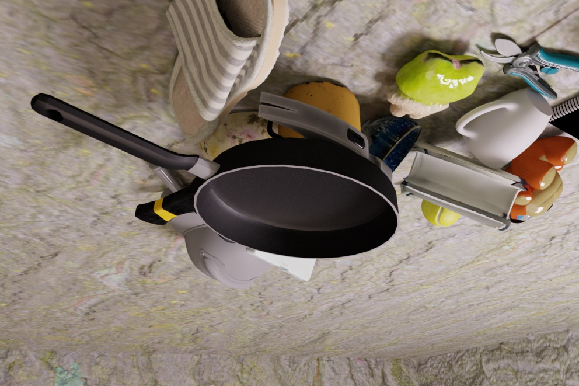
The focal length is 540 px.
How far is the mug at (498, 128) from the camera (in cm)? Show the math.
Edge pixels: (470, 151), (543, 96)
Physical size ~ 11.0 cm
Apparent size = sqrt((543 - 470)**2 + (151 - 96)**2) = 91 px
Depth = focal length * physical size / apparent size = 540 * 11.0 / 91 = 65.3 cm
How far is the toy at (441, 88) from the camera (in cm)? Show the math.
Edge pixels: (390, 111), (481, 60)
Physical size ~ 11.7 cm
Apparent size = sqrt((481 - 390)**2 + (111 - 60)**2) = 104 px
Depth = focal length * physical size / apparent size = 540 * 11.7 / 104 = 60.8 cm
